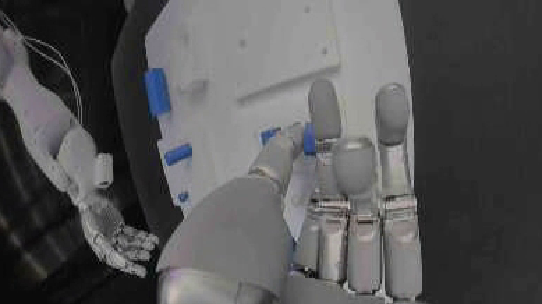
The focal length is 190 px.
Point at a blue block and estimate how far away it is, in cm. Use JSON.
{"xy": [155, 78], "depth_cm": 25.0}
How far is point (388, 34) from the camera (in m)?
0.114
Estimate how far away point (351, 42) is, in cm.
13.0
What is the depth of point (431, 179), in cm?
13.1
